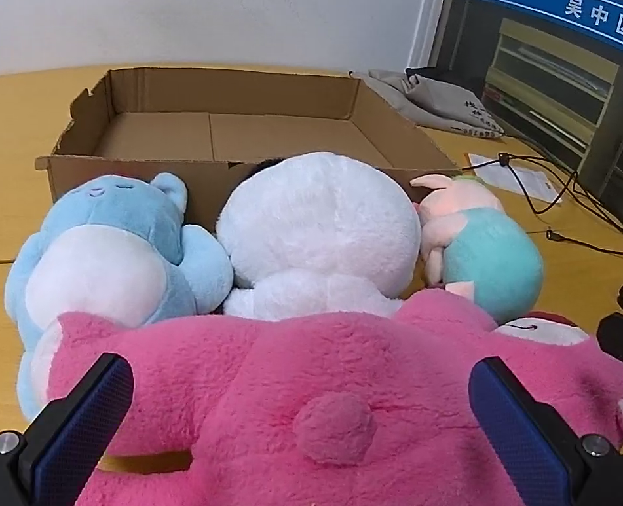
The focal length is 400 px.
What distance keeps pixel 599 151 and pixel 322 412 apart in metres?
0.920

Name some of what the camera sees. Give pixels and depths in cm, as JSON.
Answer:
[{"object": "box", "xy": [232, 125], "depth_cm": 61.4}, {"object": "pink bear", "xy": [330, 433], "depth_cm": 12.4}]

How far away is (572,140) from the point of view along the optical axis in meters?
0.785

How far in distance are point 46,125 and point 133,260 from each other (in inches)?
19.75

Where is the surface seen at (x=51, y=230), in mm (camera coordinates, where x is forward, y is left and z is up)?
(243, 185, 15)

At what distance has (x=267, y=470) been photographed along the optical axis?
0.128 metres

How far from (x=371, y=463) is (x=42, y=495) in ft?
0.344

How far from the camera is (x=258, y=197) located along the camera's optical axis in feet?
0.933

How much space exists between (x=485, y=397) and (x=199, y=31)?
106.4 centimetres

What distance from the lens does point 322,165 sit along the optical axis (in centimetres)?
28.6

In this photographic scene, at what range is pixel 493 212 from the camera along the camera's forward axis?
0.342m

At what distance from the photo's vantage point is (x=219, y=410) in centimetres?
15.4

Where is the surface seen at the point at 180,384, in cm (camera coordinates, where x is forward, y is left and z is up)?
(16.4, 5.7, -5.8)

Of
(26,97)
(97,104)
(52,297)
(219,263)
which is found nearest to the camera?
(52,297)

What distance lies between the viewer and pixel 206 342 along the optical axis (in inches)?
6.93

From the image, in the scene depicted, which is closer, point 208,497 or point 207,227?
point 208,497

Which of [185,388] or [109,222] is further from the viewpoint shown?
[109,222]

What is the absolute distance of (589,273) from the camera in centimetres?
47.7
